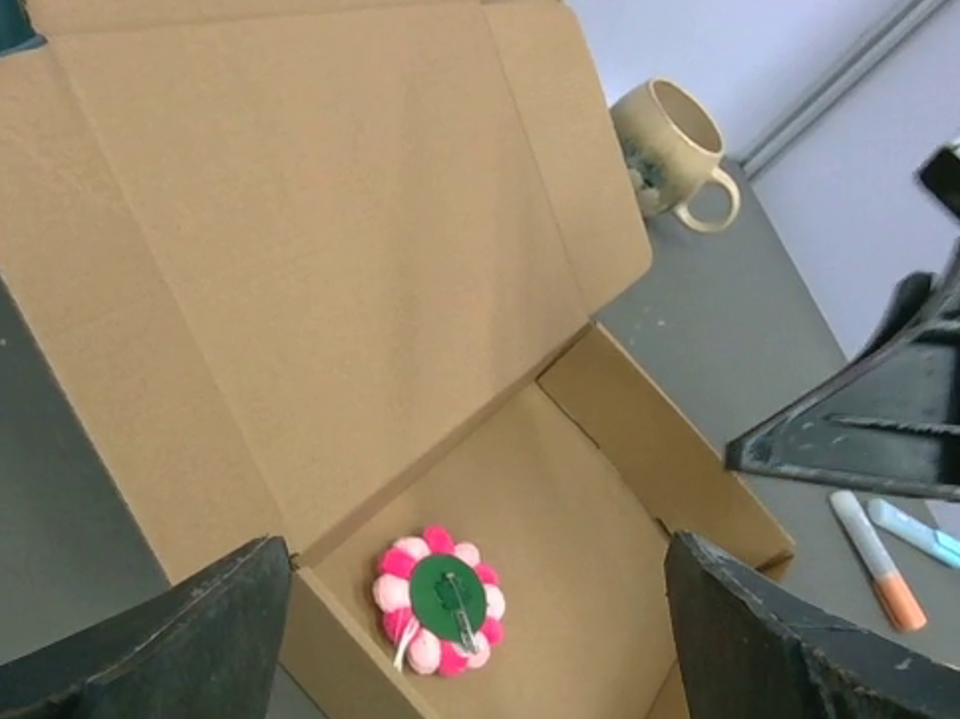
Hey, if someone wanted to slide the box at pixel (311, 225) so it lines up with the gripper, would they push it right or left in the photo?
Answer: right
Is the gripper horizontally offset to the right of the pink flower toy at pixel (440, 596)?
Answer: yep
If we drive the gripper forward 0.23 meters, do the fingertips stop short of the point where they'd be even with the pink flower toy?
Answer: nope
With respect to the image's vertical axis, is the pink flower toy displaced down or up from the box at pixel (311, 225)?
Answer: down
